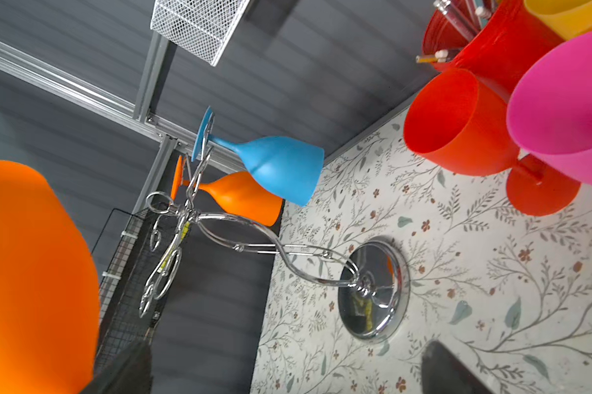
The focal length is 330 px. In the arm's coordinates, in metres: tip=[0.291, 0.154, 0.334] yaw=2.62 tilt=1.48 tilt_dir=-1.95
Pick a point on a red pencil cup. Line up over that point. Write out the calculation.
Red pencil cup: at (514, 40)
Spot straight below the gripper: below the picture
Gap right in the picture ~ 0.120 m
Gap up in the picture ~ 0.281 m
Picture right, in the arm's axes = (cos(yaw), sin(yaw)) = (cos(2.62), sin(2.62)) = (-0.867, 0.498)
Picture up, in the arm's axes = (-sin(yaw), cos(yaw)) = (-0.498, -0.867)
Move = gap right * picture right + gap up * picture up = 0.120 * (-0.867, 0.498) + 0.281 * (-0.498, -0.867) = (-0.244, -0.184) m
Target = tip + move = (0.291, 0.154) + (-0.244, -0.184) = (0.047, -0.030) m
Length of the move = sqrt((-0.244)**2 + (-0.184)**2) = 0.306 m
Lined up already (within 0.02 m)? 0.306 >= 0.02, so no
